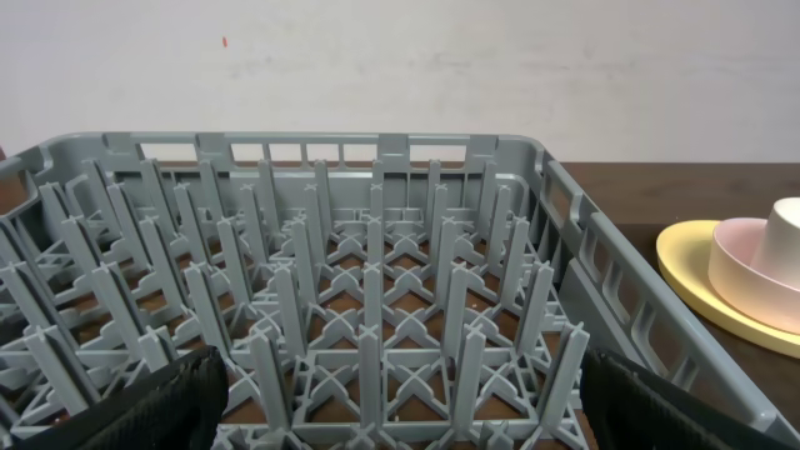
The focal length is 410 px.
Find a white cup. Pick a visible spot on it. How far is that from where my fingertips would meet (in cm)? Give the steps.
Where the fingertips would meet: at (399, 369), depth ≈ 9.5 cm
White cup: at (776, 256), depth ≈ 31.6 cm
Forward = object depth - fingertip depth = 31.6 - 9.5 = 22.1 cm
Right of the fingertips ≈ 29.5 cm
Down from the fingertips ≈ -0.9 cm
Distance = sqrt(forward^2 + right^2 + down^2) = sqrt(22.1^2 + 29.5^2 + (-0.9)^2) = 36.9 cm
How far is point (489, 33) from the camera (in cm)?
53.5
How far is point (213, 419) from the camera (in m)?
0.094
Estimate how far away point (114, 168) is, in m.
0.425
